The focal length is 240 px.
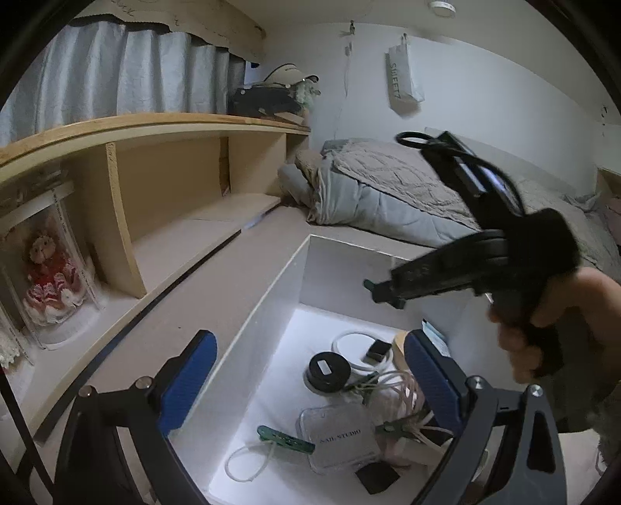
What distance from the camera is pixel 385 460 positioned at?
0.521 feet

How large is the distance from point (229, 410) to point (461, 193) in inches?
8.65

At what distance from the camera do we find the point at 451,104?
80.0cm

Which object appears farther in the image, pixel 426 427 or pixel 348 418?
pixel 348 418

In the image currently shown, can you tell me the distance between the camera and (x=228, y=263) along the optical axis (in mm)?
489

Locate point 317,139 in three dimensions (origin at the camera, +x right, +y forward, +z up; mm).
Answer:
(48, 1079, 632)

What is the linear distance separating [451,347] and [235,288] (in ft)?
1.249

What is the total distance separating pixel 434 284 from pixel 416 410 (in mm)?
167

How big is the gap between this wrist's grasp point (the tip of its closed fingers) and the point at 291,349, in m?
0.174

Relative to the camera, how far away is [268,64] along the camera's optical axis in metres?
0.918

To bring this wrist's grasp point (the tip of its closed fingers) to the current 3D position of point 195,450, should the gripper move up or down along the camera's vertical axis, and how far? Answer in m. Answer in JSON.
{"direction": "down", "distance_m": 0.081}

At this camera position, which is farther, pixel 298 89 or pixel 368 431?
pixel 298 89

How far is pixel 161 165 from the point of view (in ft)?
1.796

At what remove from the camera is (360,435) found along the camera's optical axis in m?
0.183

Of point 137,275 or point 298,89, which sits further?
point 298,89

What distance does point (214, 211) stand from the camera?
0.717 m

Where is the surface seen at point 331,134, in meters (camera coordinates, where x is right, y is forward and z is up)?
(0.114, 1.050, 0.648)

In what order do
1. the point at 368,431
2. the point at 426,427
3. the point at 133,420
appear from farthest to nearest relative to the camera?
the point at 368,431, the point at 426,427, the point at 133,420

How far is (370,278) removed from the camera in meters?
0.324

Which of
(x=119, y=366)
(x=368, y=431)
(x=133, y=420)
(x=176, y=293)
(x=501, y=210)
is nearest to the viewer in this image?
(x=133, y=420)

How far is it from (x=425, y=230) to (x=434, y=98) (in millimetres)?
745

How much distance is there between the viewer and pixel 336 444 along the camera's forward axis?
176 mm

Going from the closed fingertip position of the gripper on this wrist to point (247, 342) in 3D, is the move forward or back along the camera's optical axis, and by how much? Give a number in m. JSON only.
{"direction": "forward", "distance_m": 0.038}

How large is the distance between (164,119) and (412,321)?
507 millimetres

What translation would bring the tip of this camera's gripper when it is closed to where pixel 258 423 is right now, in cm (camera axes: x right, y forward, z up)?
(-4.8, 6.1, -11.8)

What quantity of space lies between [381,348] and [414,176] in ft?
2.146

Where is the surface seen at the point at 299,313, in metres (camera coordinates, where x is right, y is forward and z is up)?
(-0.014, 0.350, -0.071)
